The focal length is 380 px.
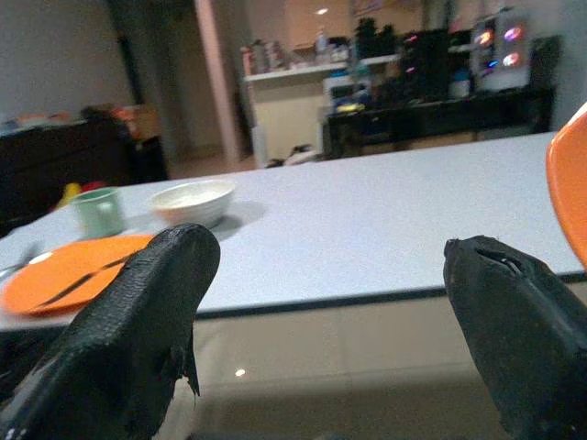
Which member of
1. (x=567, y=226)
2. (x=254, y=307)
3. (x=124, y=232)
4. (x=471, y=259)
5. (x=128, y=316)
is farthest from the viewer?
(x=124, y=232)

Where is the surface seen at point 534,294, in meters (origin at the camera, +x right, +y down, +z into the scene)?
(0.043, 0.014, 0.067)

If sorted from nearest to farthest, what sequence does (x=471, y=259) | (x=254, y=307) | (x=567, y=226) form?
(x=471, y=259)
(x=567, y=226)
(x=254, y=307)

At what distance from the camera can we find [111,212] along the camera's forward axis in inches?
25.80

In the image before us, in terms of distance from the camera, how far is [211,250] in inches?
3.74

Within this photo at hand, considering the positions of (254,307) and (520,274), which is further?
(254,307)

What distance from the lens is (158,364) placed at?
0.217 ft

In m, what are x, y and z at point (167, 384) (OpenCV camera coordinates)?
(-0.024, 0.031, 0.069)

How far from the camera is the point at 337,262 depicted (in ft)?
1.491

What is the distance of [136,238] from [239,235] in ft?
0.524

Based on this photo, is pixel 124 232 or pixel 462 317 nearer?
pixel 462 317

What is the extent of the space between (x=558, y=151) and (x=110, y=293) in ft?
0.719

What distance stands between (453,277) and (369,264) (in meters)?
0.353

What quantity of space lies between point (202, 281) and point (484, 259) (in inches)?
2.49

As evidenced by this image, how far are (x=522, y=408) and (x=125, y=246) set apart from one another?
0.570 meters

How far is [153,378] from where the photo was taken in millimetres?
65

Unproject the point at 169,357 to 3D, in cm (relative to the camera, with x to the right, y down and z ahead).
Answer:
(-2.4, 2.6, 6.9)

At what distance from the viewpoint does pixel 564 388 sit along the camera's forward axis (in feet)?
0.202

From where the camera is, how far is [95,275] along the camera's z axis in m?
0.480

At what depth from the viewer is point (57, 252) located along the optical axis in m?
0.566

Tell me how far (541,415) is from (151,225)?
0.676 m

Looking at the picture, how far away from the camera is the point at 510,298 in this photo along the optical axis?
7.2 cm

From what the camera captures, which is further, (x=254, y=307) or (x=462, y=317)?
(x=254, y=307)
